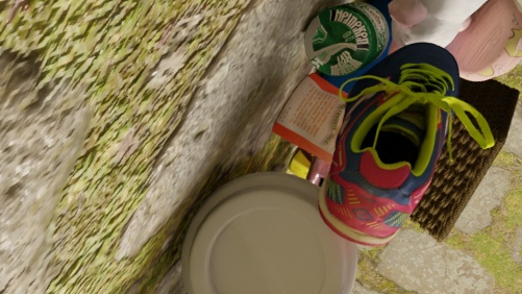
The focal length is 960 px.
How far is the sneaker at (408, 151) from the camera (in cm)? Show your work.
Edge pixels: (318, 207), (459, 79)
Actual size across the line of sight: about 14.7 cm
Size in the image = sqrt((459 - 318)^2 + (207 - 79)^2) = 190 px
Distance from the camera = focal length * actual size / size in the image = 960 * 14.7 / 190 = 74.3 cm
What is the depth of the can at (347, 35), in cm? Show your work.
Edge pixels: (304, 39), (390, 39)
Actual size across the line of sight: about 6.8 cm
Size in the image = 390 - 304 = 86 px
Distance from the camera = focal length * actual size / size in the image = 960 * 6.8 / 86 = 75.9 cm
